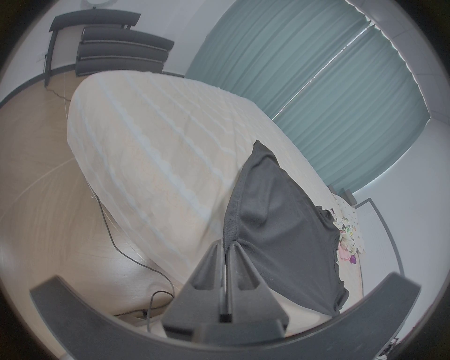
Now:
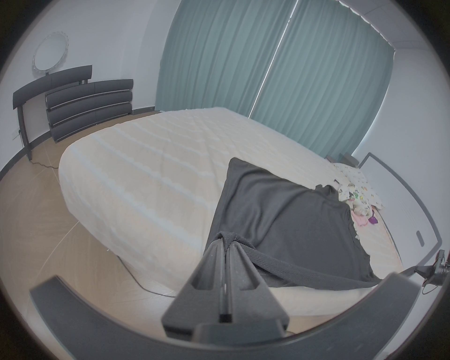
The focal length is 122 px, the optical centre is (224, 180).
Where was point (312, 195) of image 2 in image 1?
[312, 212]
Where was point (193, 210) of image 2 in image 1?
[209, 179]
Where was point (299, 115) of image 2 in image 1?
[319, 137]
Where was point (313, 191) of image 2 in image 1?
[314, 208]
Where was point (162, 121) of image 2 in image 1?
[195, 88]
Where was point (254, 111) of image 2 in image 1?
[279, 116]
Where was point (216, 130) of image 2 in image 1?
[243, 117]
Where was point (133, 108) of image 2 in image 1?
[164, 70]
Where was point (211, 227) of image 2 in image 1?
[222, 202]
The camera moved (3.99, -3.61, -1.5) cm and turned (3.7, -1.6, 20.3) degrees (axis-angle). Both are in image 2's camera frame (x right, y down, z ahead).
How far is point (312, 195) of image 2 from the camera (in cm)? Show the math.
In image 1: (312, 212)
Lens distortion: too large to triangulate
Depth ≈ 38.8 cm
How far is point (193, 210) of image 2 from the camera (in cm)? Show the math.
In image 1: (209, 179)
Lens distortion: small
Without the rotation = (209, 179) rotated by (-3.7, 1.6, -20.3) degrees = (214, 191)
Disparity in x = 214 − 193 = 21 px
Pixels from centre = 214 − 224 = -10 px
Depth = (focal length × move right − pixels from centre × move ahead) / disparity = (122 × 3.99 − (-10) × (-1.5)) / 21 = (486.78 − 15) / 21 = 471.78 / 21 = 22.5 cm
